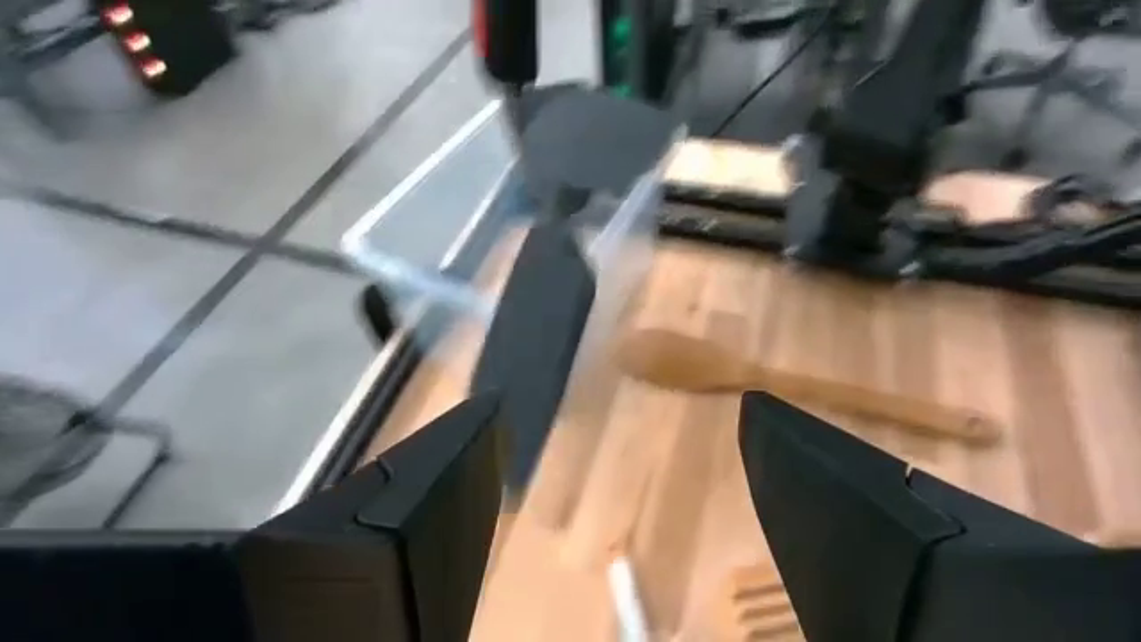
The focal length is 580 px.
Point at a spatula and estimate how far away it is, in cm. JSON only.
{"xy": [680, 362], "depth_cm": 51.8}
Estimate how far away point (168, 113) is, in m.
2.722
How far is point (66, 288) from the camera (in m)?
1.937
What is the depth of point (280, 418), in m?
1.525
